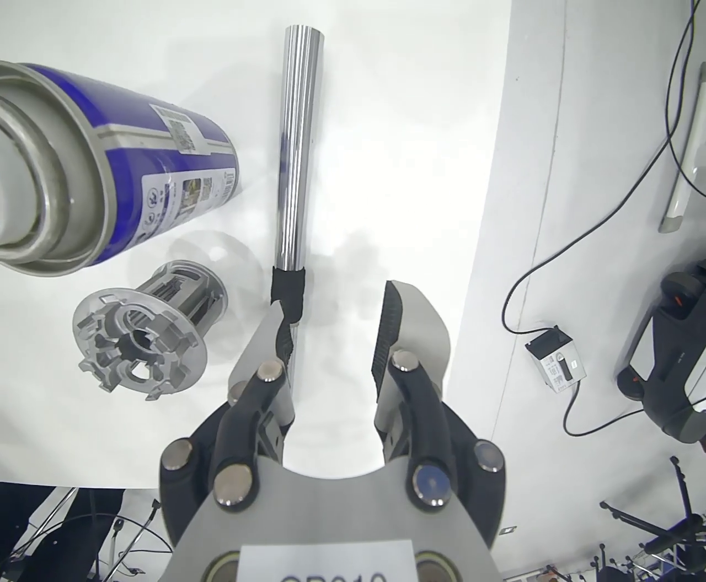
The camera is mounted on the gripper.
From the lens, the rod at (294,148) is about 12.5 centimetres away.
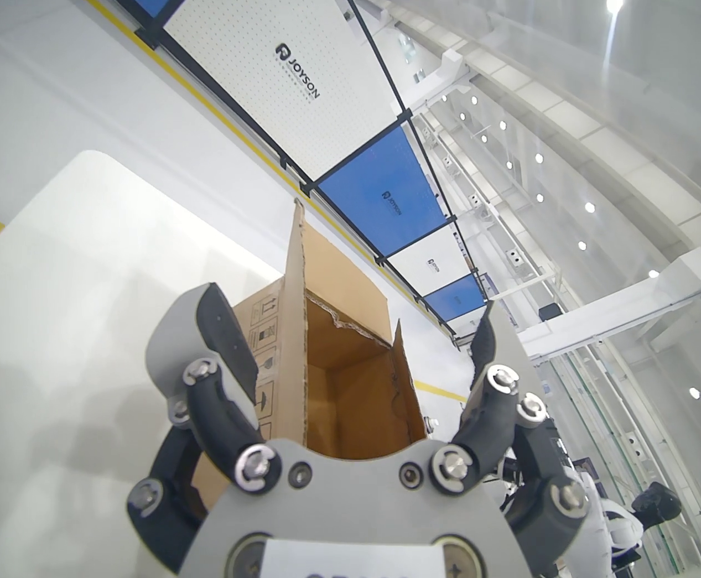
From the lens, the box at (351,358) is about 55.2 centimetres away.
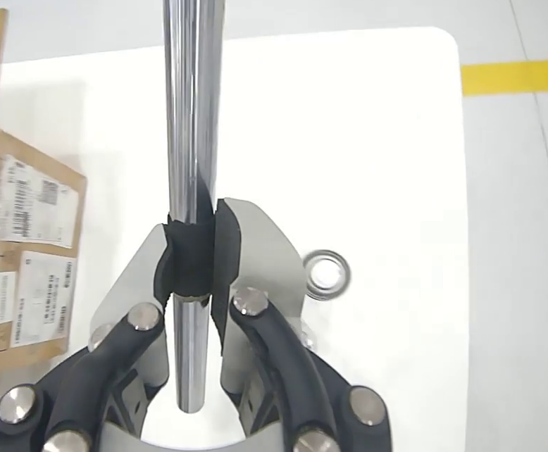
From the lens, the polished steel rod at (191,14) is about 7.6 centimetres away.
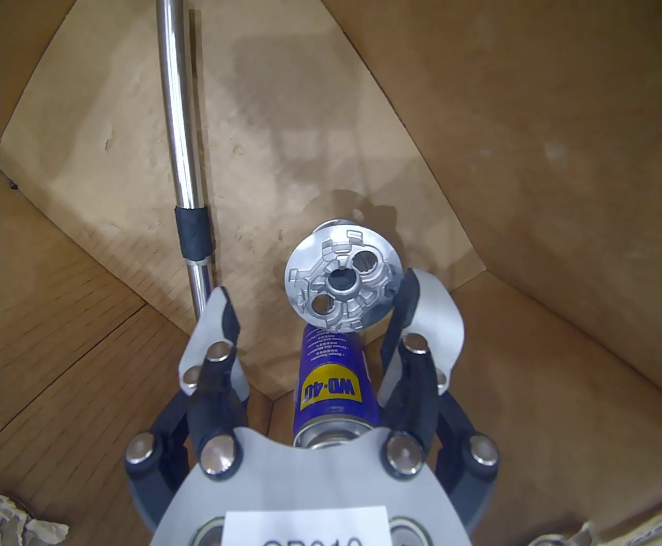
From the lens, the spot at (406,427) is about 6.3 centimetres away.
